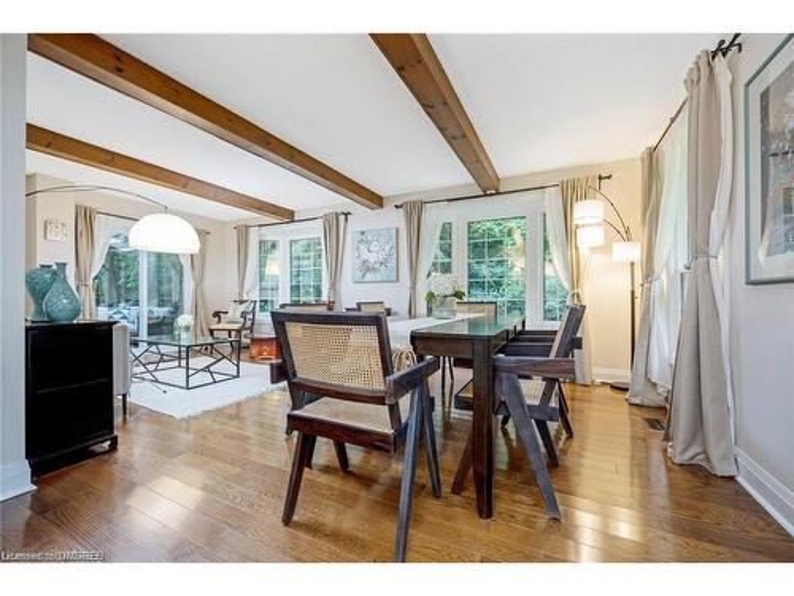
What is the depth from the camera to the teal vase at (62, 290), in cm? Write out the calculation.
Edge pixels: (55, 263), (76, 319)
Real size across the view ≈ 33.9 cm
Size in the image = sqrt((76 - 55)^2 + (319 - 263)^2) = 60 px
Focal length ≈ 340 px
Depth = focal length * real size / size in the image = 340 * 33.9 / 60 = 192.1 cm
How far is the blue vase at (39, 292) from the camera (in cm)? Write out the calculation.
Edge pixels: (44, 264), (33, 320)
Real size across the view ≈ 32.9 cm
Size in the image = sqrt((44 - 33)^2 + (320 - 264)^2) = 57 px
Depth = focal length * real size / size in the image = 340 * 32.9 / 57 = 196.2 cm
